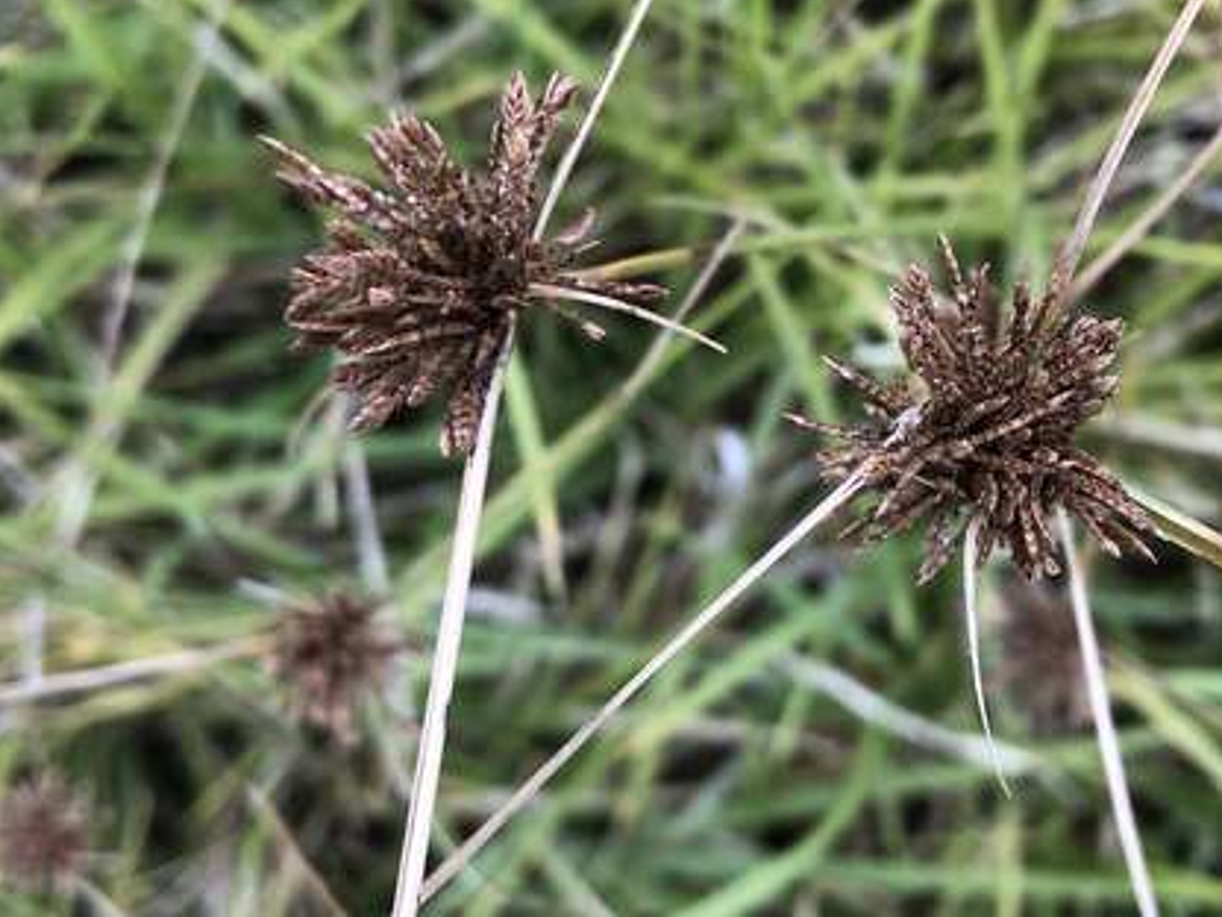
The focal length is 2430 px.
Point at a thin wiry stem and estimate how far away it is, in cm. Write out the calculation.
Pixel: (635, 683)
Opposite edges: (424, 894), (865, 471)
Size in the image = sqrt((865 - 424)^2 + (894 - 471)^2) = 611 px
True size ≈ 4.0 cm
Depth = focal length * true size / size in the image = 2430 * 4.0 / 611 = 15.9 cm
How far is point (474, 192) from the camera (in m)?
0.159
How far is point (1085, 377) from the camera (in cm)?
15.6
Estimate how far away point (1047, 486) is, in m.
0.156
